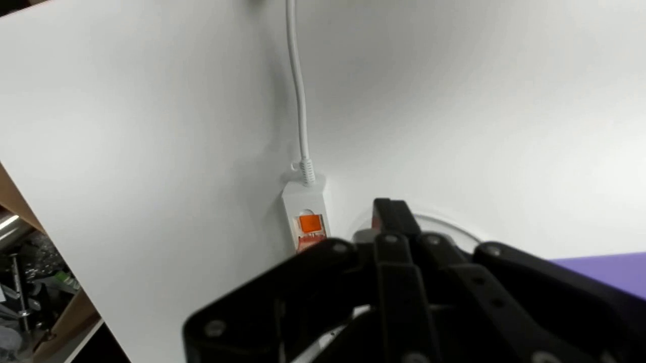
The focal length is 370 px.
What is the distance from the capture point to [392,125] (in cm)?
40.3

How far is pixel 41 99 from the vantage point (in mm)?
424

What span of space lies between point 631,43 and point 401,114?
0.713 feet

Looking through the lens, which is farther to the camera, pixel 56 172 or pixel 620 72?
pixel 56 172

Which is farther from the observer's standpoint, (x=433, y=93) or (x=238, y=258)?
(x=238, y=258)

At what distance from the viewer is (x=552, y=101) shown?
0.375m

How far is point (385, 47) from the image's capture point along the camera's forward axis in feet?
1.213

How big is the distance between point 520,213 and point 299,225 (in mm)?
258

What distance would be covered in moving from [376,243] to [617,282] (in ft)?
1.574

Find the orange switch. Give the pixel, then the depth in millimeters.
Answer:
[310, 223], 425 millimeters

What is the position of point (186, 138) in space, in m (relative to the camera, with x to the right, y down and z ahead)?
(-0.160, -0.051, 0.430)

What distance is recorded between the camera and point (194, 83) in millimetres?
401

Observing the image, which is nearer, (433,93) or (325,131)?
(433,93)

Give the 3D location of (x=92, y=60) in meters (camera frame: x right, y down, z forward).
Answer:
(-0.251, -0.133, 0.400)

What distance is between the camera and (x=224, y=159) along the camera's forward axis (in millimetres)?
437

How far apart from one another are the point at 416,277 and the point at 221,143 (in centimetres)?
36.7

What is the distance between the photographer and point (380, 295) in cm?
9.1

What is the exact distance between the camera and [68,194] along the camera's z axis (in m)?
0.475
